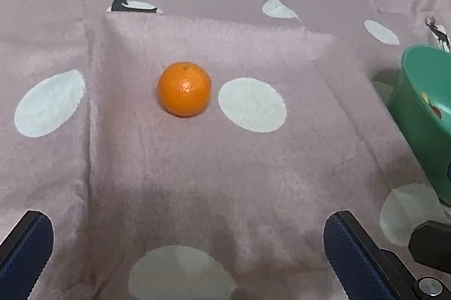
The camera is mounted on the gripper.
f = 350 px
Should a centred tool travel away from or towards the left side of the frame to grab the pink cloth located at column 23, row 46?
Towards.

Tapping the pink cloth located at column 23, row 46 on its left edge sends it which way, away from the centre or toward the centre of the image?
Toward the centre.

